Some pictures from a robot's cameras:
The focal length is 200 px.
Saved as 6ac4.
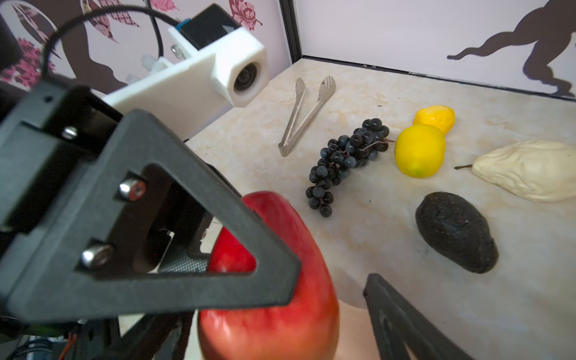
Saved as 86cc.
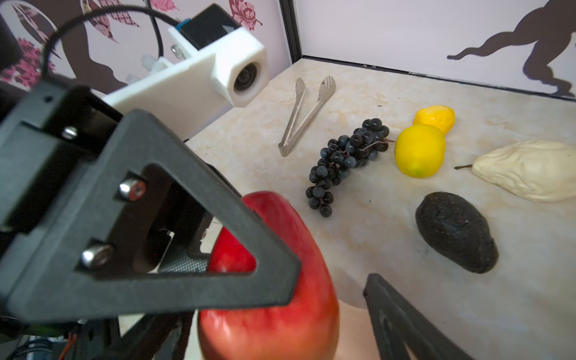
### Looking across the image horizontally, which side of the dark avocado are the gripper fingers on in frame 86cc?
left

